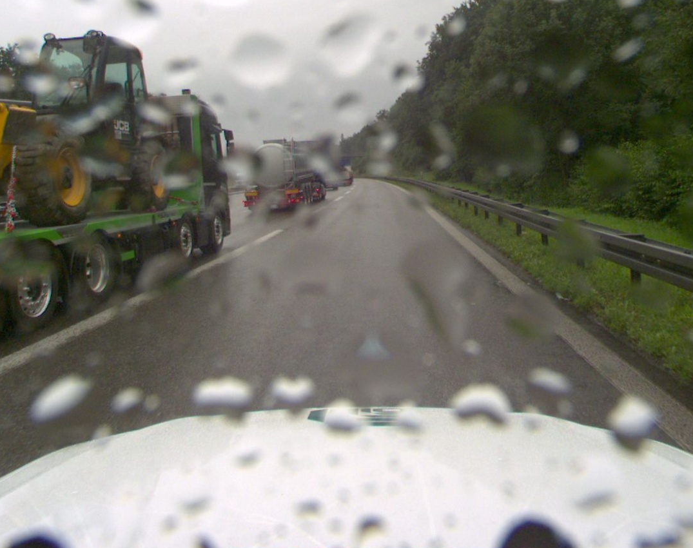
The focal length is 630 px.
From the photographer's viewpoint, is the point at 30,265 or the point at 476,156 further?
the point at 476,156

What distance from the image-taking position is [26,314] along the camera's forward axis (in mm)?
6313

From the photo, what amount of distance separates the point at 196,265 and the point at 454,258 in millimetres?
4474

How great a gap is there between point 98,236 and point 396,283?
3.80 m

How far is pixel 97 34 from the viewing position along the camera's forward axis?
26.4 ft

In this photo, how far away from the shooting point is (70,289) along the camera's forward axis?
711cm

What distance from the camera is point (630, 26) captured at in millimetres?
27355

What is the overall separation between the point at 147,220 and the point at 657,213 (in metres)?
14.2

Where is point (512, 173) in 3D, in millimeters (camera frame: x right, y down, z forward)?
(9304, -5622, 34522)

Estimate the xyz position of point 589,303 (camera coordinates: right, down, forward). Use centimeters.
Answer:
(251, 28, 659)

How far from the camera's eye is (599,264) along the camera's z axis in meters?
9.43

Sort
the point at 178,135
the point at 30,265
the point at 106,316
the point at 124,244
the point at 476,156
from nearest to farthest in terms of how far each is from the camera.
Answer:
the point at 30,265
the point at 106,316
the point at 124,244
the point at 178,135
the point at 476,156

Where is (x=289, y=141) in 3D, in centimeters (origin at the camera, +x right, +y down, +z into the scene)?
(-291, -662, 3085)

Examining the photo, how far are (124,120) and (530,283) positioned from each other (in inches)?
243

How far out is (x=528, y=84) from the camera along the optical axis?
2881 cm

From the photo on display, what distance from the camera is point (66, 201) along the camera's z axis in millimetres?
7411

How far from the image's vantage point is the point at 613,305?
5.89 m

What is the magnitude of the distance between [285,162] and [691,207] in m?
16.1

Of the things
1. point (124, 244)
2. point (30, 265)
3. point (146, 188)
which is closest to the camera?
point (30, 265)

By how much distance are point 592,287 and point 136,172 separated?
21.6 ft

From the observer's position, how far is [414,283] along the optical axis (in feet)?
27.6

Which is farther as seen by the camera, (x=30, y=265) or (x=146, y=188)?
(x=146, y=188)

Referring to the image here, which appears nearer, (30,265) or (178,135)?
(30,265)
